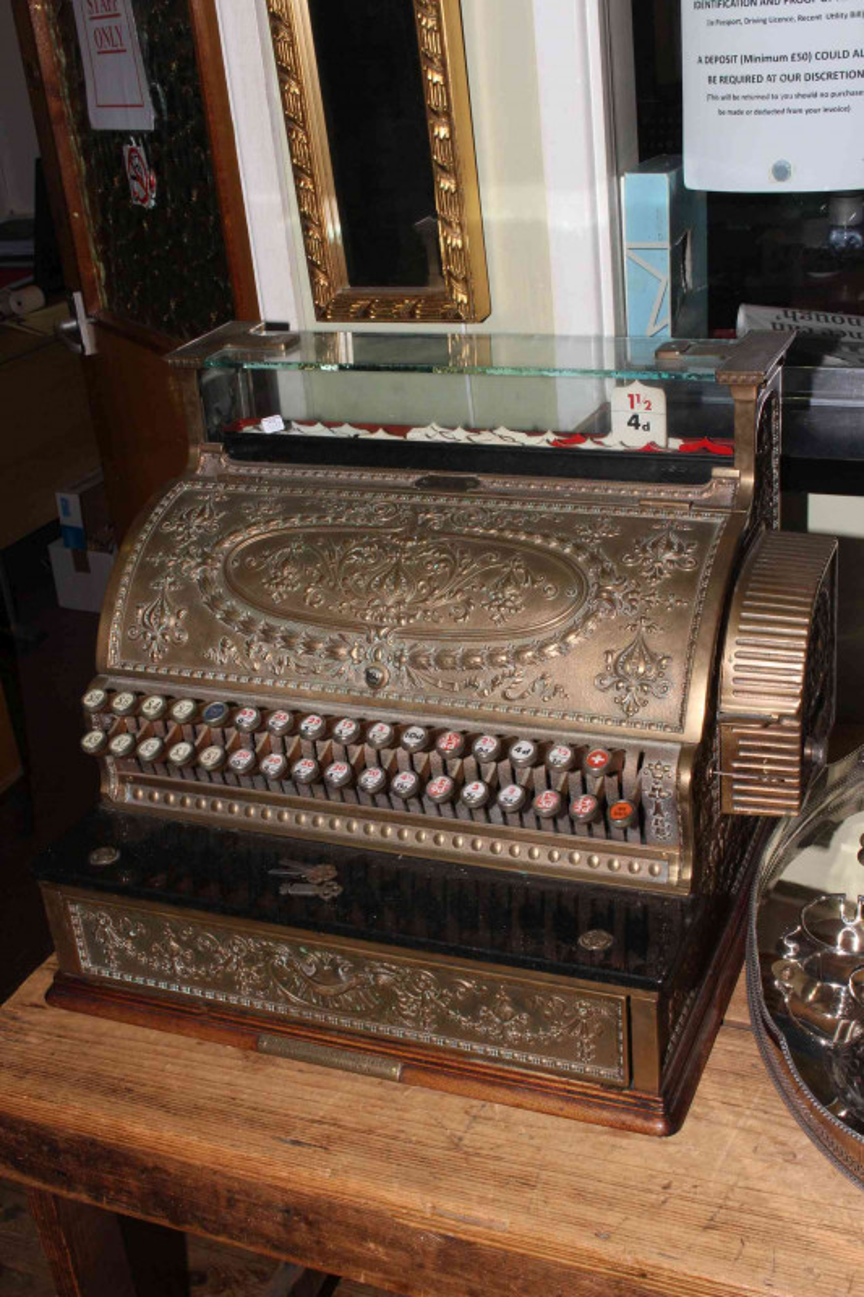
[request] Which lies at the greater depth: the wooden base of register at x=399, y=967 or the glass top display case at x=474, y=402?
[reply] the glass top display case
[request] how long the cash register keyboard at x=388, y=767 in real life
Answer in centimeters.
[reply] 42.6 cm
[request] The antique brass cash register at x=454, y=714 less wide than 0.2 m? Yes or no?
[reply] no
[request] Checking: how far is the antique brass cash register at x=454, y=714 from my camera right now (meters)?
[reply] 1.451 m
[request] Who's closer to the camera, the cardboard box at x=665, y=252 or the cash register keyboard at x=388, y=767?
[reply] the cash register keyboard
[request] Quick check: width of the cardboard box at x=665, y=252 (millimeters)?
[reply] 76 mm
